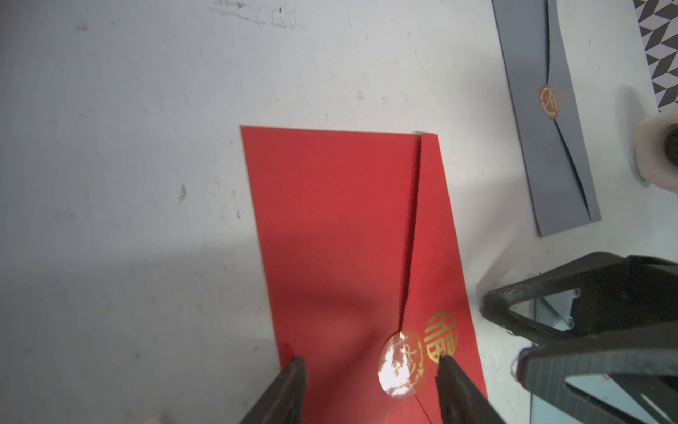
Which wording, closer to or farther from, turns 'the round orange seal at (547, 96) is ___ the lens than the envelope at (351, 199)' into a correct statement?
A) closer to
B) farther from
B) farther from
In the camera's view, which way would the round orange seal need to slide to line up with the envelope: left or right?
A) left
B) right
A) left
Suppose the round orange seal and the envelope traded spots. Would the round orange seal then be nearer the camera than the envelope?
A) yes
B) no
A) yes
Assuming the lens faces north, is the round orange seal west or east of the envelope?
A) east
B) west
A) east
